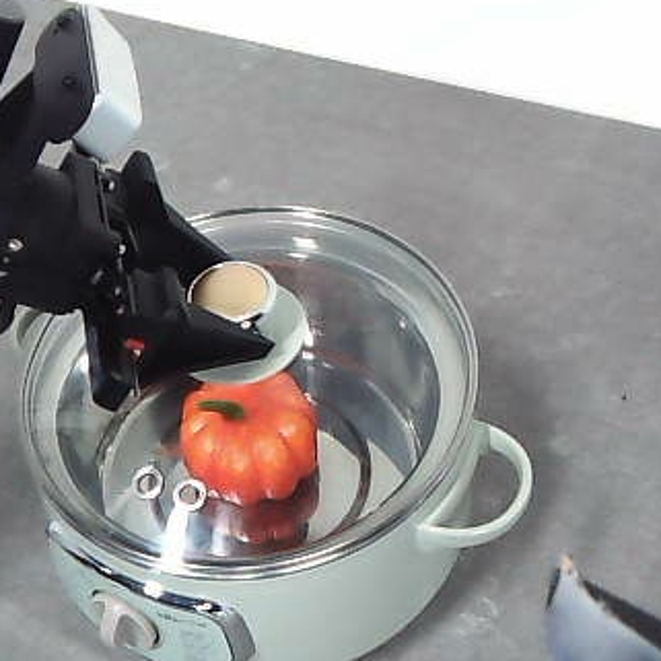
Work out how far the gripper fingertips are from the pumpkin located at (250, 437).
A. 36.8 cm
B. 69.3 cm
A

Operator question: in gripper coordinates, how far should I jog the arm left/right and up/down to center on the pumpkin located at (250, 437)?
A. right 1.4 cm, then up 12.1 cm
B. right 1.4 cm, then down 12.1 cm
B

